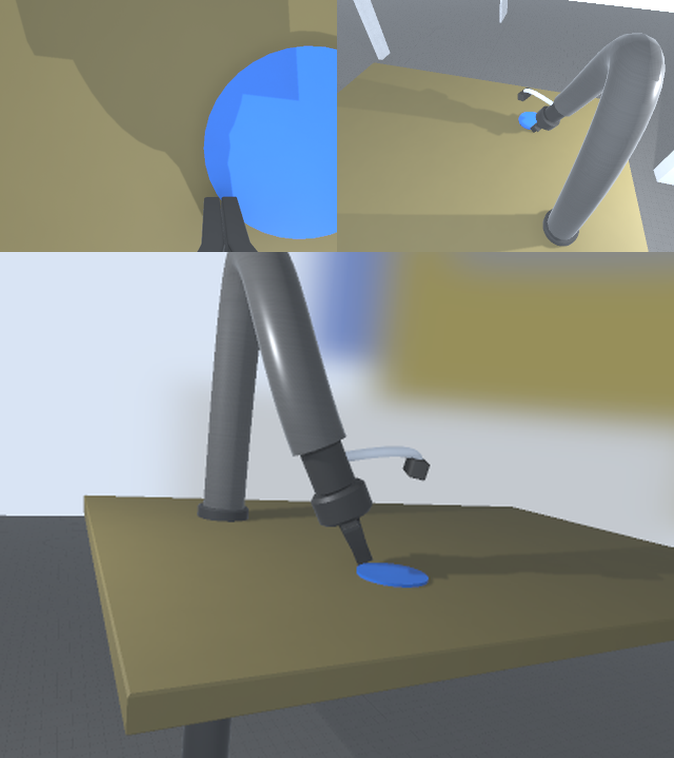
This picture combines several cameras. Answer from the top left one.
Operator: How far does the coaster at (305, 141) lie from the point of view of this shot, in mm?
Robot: 113 millimeters
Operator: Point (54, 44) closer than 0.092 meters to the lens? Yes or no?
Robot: No
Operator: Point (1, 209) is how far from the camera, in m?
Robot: 0.152 meters
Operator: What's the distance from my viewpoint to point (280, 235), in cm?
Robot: 11.7 centimeters
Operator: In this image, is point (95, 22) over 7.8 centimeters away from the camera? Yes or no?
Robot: Yes
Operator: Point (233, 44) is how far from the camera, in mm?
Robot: 121 millimeters
